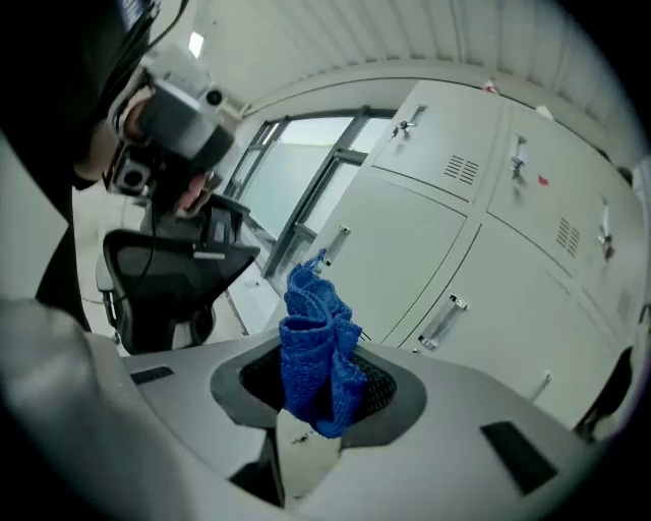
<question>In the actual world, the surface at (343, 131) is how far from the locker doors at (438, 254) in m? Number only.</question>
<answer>1.84</answer>
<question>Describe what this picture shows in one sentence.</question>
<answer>A fisheye view of a room shows a bunched blue cloth in front of the camera, with pale lockers, a black chair, windows and a person holding a device in the background.</answer>
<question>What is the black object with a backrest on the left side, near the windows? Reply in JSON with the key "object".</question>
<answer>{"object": "office chair"}</answer>
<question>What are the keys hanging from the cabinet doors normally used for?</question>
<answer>They are used to lock and unlock the doors.</answer>
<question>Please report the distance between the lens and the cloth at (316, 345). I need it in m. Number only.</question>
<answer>0.08</answer>
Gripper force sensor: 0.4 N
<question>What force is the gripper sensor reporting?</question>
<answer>The gripper force sensor reports 0.4 N.</answer>
